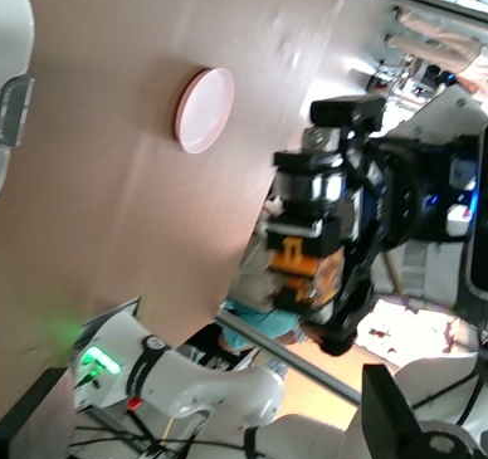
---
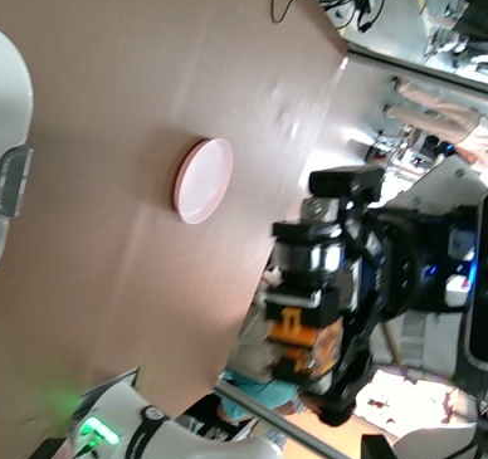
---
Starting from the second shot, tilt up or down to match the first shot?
Down.

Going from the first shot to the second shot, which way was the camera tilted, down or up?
Up.

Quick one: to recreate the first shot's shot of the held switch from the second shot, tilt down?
Yes.

